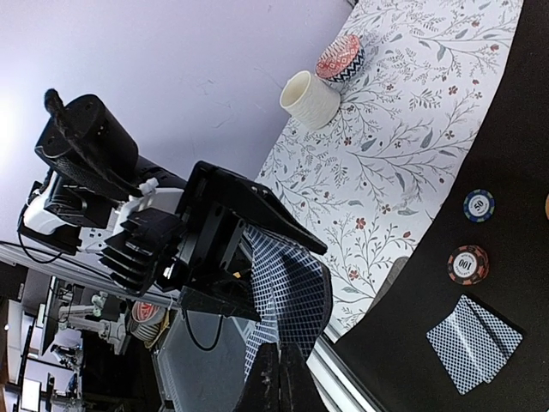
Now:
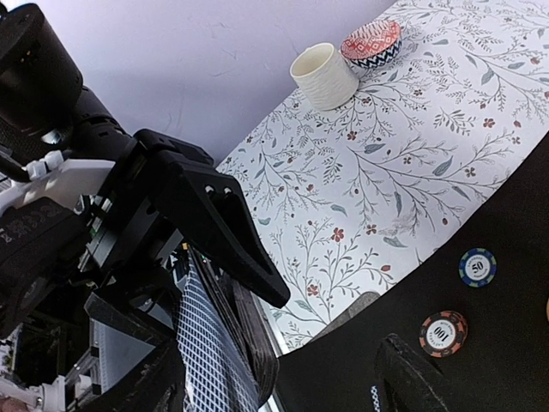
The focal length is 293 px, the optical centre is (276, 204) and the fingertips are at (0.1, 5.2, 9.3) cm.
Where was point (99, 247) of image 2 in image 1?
[184, 249]
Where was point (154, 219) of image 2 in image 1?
[220, 221]
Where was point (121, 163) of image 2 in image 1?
[189, 186]
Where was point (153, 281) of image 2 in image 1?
[223, 277]
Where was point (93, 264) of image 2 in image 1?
[179, 268]
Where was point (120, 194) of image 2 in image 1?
[194, 206]
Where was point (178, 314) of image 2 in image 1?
[252, 298]
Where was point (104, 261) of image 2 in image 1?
[189, 259]
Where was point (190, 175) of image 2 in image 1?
[241, 179]
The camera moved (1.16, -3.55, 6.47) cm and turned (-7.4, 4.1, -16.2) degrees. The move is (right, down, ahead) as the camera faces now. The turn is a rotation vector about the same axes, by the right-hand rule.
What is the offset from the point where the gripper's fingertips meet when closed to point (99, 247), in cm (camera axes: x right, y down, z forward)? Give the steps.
In image 1: (184, 249)
Lens distortion: noticeable, but triangulation still works here
Corrected for the turn = (184, 249) rotated by (7.4, -4.1, 16.2) degrees = (157, 181)
Parallax in y = 181 − 247 = -66 px
Pixels from centre = 181 − 204 = -23 px
Depth = (focal length × move down − pixels from centre × move ahead) / parallax = (293 × (-3.55) − (-23) × 6.47) / (-66) = (-1040.15 − (-148.81)) / (-66) = -891.34 / (-66) = 13.5 cm
Right of the camera ≈ -9.4 cm
Down from the camera ≈ 2.3 cm
From the fingertips = (right, down, depth) − fingertips = (-9.4, 2.3, 13.5) − (0.1, 5.2, 9.3) = (-9.5, -2.9, 4.2) cm
Would closing now pinch that exact spot? no
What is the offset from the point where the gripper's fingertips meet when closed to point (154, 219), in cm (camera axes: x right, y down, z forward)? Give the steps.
In image 1: (220, 221)
Lens distortion: small
Corrected for the turn = (220, 221) rotated by (7.4, -4.1, 16.2) degrees = (201, 164)
Parallax in y = 164 − 219 = -55 px
Pixels from centre = 164 − 204 = -40 px
Depth = (focal length × move down − pixels from centre × move ahead) / parallax = (293 × (-3.55) − (-40) × 6.47) / (-55) = (-1040.15 − (-258.8)) / (-55) = -781.35 / (-55) = 14.2 cm
Right of the camera ≈ -6.3 cm
Down from the camera ≈ 0.8 cm
From the fingertips = (right, down, depth) − fingertips = (-6.3, 0.8, 14.2) − (0.1, 5.2, 9.3) = (-6.4, -4.4, 4.9) cm
Would closing now pinch that exact spot? no
